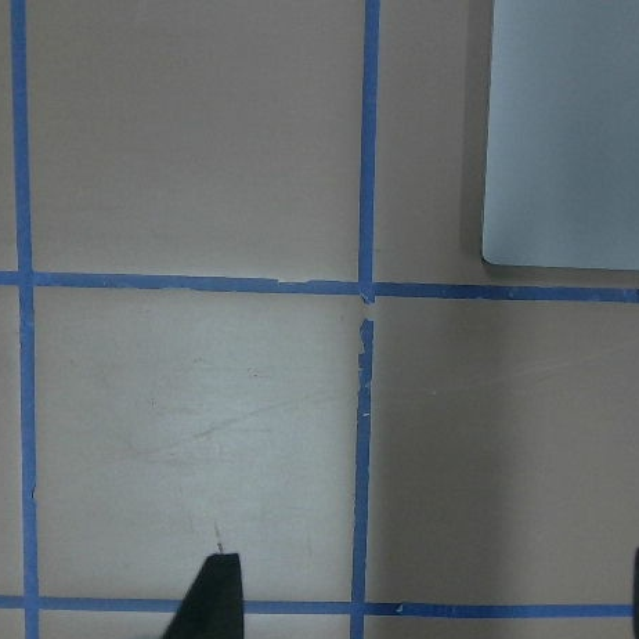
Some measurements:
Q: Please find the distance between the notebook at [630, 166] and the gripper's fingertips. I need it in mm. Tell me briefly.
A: Distance from the fingertips to the notebook at [630, 166]: 371 mm.
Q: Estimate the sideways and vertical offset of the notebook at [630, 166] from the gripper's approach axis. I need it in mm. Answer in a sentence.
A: It's 156 mm right and 141 mm up.
